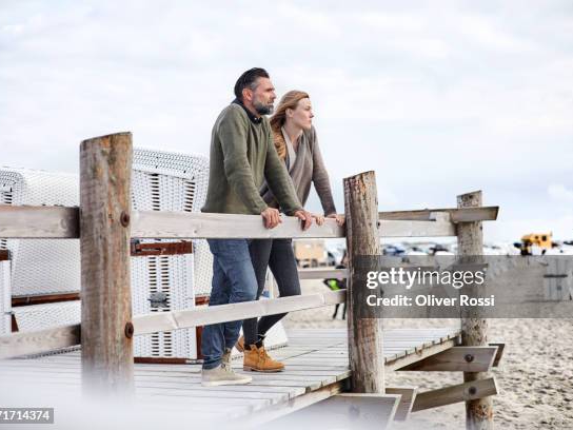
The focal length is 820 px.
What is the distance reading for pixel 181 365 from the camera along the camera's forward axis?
5.77 m

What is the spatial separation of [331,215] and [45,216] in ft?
8.15

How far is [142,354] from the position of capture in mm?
5958

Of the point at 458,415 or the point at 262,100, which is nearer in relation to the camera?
the point at 262,100

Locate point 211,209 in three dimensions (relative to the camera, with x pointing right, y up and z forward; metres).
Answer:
(-0.41, 0.03, 4.50)

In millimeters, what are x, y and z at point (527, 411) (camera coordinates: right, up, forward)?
(2843, -2321, 9616)

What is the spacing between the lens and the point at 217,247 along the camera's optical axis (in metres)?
4.47

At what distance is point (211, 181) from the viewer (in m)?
4.51

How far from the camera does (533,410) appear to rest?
9.65 m

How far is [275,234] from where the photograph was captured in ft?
14.4

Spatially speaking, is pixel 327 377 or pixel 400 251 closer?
pixel 327 377

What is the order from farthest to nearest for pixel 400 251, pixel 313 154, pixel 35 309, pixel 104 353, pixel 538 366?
pixel 400 251 > pixel 538 366 > pixel 35 309 > pixel 313 154 > pixel 104 353

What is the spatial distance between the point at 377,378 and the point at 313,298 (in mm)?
761

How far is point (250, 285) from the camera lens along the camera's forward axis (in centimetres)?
442

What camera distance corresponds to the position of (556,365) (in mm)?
12321

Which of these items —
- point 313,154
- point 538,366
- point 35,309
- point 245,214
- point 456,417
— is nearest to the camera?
point 245,214

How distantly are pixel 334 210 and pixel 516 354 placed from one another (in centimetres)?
903

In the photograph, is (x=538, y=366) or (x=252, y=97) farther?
(x=538, y=366)

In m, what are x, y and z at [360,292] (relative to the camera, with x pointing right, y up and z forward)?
(0.47, -0.49, 5.15)

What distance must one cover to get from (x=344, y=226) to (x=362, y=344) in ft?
2.48

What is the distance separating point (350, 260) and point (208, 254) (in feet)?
4.80

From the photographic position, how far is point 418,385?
11.4 metres

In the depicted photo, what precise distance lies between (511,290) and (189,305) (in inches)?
821
